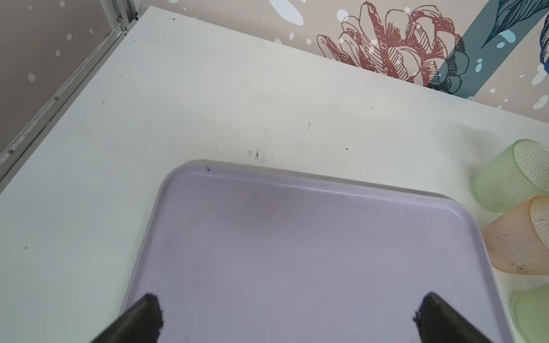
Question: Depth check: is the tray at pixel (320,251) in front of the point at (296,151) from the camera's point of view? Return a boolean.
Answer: true

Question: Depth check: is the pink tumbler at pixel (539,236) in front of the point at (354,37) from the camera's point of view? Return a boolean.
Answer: true

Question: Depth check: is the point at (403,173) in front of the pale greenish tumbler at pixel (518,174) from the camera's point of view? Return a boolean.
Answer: false

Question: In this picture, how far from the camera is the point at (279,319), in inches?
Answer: 10.1 in

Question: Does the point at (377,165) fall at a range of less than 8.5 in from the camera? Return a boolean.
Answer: false

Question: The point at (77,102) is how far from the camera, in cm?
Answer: 33.5 cm

